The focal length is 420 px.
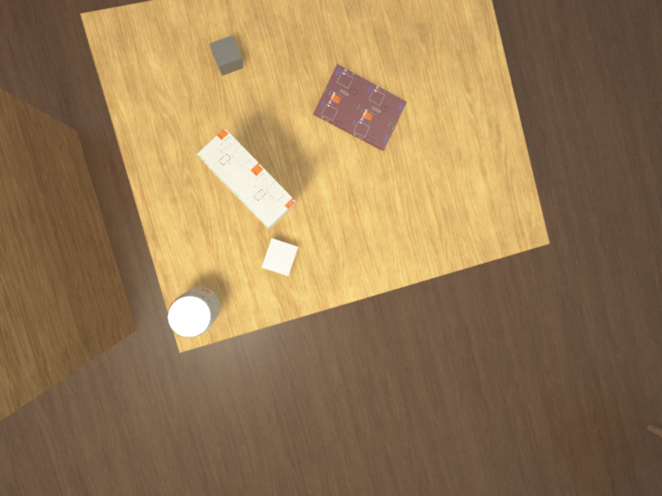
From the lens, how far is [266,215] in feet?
2.219

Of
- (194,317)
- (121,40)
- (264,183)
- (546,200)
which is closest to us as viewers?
(264,183)

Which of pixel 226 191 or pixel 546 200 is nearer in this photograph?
pixel 226 191

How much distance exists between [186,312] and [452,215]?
607 millimetres

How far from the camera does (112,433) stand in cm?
150.7

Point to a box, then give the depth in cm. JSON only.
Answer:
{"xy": [247, 178], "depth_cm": 67.1}

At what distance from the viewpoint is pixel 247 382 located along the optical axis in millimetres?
1572

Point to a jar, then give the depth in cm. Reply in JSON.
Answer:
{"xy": [194, 312], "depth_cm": 76.2}

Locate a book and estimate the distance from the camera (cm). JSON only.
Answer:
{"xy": [360, 107], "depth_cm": 90.7}

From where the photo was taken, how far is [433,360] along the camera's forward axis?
65.87 inches

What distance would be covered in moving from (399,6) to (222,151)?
1.871 ft

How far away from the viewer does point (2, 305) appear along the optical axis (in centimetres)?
84.3

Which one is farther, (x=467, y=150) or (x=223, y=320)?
(x=467, y=150)

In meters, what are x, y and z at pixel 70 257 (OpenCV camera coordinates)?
(-0.736, 0.027, 1.179)

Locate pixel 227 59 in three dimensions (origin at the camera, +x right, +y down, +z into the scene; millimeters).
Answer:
(-206, -376, 833)

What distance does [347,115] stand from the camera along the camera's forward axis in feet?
2.965

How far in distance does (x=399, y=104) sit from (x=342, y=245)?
33.5 centimetres

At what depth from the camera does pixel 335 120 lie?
0.900 meters

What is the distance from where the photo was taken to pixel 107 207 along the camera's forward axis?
4.890ft

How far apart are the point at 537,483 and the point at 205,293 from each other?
1707 millimetres
